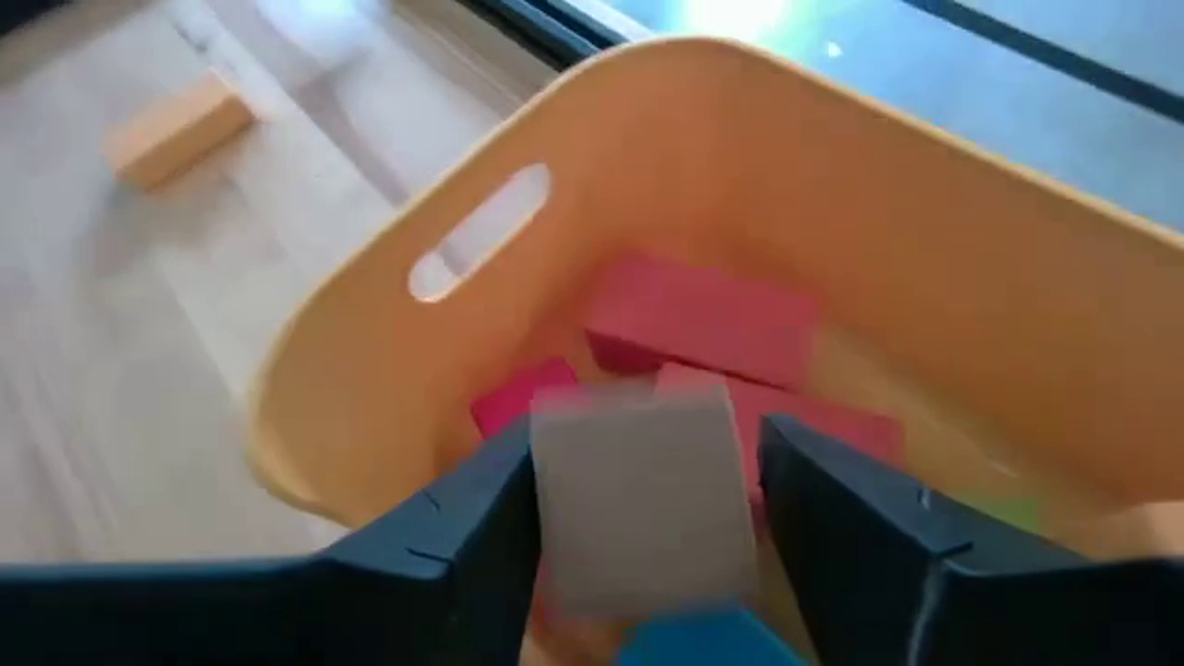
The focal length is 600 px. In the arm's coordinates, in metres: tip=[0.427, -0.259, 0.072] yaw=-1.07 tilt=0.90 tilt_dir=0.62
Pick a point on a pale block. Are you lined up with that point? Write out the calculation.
Pale block: at (644, 485)
Going straight down, the gripper lands at: (661, 435)
Error right in the image ≈ -0.002 m
Error up in the image ≈ -0.015 m
Image right, in the arm's axes = (cos(yaw), sin(yaw)) = (cos(-1.07), sin(-1.07)) = (0.480, -0.877)
Image up, in the arm's axes = (-sin(yaw), cos(yaw)) = (0.877, 0.480)
Move = error right × image right + error up × image up = -0.002 × (0.480, -0.877) + (-0.015) × (0.877, 0.480) = (-0.014, -0.005) m
Target = tip + move = (0.427, -0.259) + (-0.014, -0.005) = (0.413, -0.264) m
Length of the move = √((-0.014)² + (-0.005)²) = 0.015 m
Lined up (within 0.02 m)? 0.015 < 0.02, so yes
